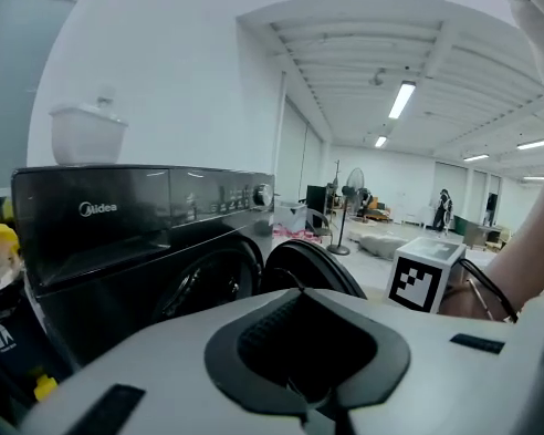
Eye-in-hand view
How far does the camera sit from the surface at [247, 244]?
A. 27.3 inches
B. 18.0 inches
B.
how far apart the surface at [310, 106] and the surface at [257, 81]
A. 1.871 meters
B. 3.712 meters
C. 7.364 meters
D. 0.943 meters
A.
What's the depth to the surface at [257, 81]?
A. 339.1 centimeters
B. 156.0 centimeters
B.
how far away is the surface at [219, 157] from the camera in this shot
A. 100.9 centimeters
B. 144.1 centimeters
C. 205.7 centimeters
B.
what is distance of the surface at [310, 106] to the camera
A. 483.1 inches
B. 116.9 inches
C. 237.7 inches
B.
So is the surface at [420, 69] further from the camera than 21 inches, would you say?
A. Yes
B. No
A.
